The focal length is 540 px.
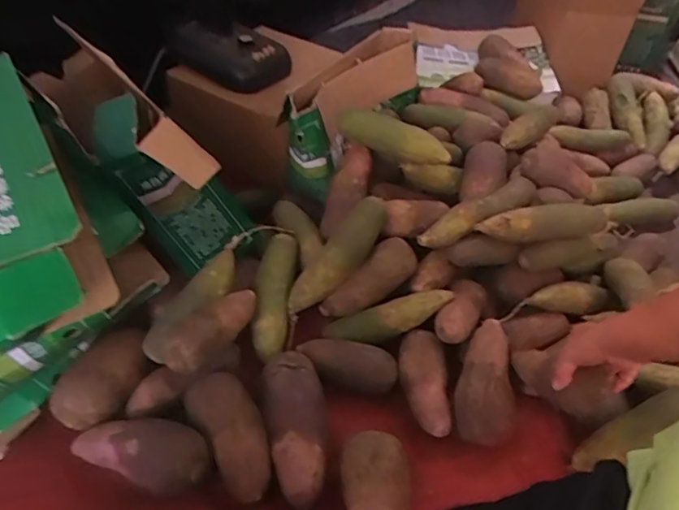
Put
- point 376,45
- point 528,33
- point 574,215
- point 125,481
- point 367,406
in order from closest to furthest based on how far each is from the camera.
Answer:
point 125,481
point 367,406
point 574,215
point 376,45
point 528,33

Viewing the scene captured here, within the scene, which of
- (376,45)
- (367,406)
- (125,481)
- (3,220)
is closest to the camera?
(3,220)

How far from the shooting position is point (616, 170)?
47.86 inches

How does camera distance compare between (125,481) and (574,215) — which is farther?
(574,215)

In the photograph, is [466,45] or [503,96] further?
[466,45]

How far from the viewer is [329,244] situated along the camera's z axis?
2.662 ft

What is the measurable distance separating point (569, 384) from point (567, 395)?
15 mm

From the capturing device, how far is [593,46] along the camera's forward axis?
1355 millimetres

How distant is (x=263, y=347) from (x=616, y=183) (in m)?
0.85

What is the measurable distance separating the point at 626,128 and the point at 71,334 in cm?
125.9

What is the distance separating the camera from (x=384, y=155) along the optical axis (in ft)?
3.04

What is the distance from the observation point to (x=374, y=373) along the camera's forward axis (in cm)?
78.5

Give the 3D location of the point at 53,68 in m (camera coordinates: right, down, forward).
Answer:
(-0.584, -0.380, 1.095)

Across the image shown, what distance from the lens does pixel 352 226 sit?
2.660 ft

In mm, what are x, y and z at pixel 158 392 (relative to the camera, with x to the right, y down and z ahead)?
(-249, 189, 739)

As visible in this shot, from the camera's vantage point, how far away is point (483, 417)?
0.71 m

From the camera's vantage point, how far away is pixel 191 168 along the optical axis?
67.9 centimetres

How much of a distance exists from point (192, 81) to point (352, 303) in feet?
1.96

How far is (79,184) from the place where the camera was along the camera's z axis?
661 mm

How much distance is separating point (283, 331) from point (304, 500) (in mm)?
250

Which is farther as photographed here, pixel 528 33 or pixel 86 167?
pixel 528 33

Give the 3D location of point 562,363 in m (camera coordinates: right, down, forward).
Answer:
(0.273, 0.133, 0.657)

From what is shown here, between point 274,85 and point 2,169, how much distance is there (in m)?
0.74
